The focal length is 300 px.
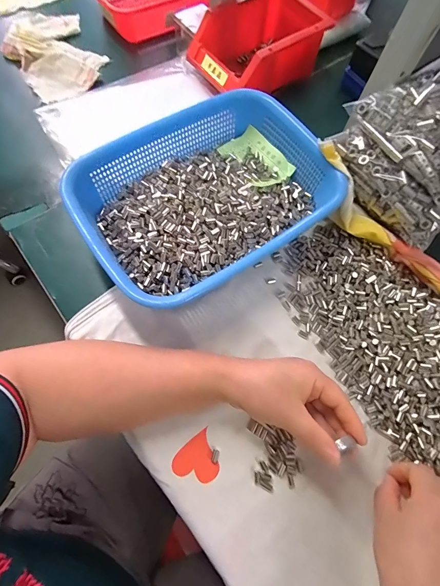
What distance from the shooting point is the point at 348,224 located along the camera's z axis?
36.8 centimetres

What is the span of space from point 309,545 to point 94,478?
28.6cm

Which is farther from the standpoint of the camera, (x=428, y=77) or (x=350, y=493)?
(x=428, y=77)

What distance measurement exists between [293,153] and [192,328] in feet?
0.867

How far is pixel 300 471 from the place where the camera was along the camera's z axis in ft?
0.994

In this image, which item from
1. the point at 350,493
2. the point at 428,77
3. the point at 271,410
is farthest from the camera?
the point at 428,77

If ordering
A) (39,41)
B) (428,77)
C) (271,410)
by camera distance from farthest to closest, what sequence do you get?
1. (39,41)
2. (428,77)
3. (271,410)

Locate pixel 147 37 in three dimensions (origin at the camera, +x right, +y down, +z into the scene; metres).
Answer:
(-0.123, -0.433, 0.513)

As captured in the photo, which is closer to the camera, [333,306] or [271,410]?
[271,410]

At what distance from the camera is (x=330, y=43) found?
0.526 metres

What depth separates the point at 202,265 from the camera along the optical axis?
1.095ft

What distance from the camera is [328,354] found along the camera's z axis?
0.347 meters

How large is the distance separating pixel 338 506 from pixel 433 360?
18.2cm

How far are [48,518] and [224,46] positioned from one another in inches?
28.31

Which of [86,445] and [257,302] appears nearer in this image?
[257,302]

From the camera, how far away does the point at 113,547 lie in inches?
14.90

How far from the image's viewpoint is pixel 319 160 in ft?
1.202

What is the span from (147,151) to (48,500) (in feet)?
1.519

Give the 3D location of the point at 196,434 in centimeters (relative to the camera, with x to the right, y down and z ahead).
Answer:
(-2.4, 14.4, 30.9)

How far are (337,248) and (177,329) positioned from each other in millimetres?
224

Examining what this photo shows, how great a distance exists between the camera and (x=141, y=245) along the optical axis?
1.108 ft

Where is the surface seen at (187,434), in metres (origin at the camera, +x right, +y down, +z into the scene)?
(-0.033, 0.144, 0.308)

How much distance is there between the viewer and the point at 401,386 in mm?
325
